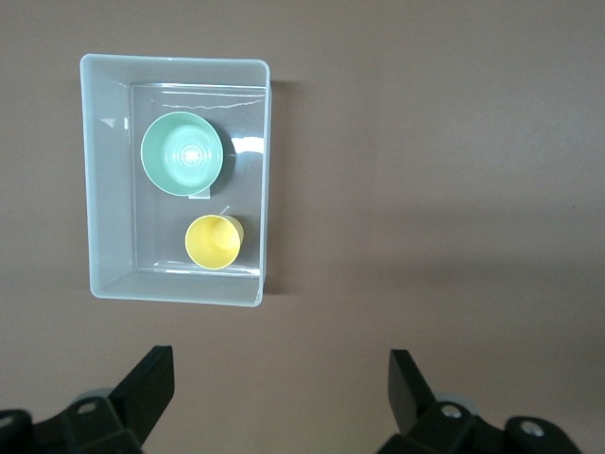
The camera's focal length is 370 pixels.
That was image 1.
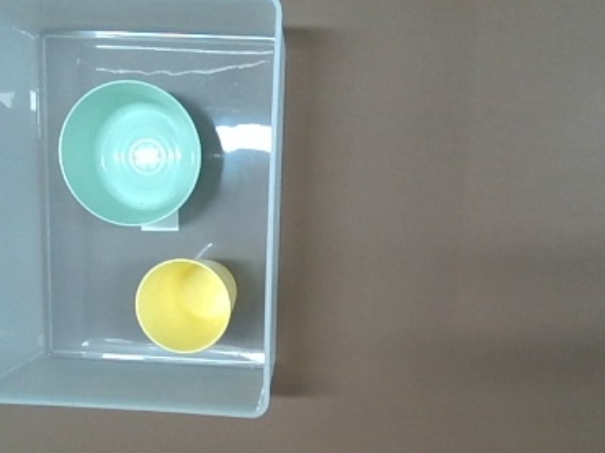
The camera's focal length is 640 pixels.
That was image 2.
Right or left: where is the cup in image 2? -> left
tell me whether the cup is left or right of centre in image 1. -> left
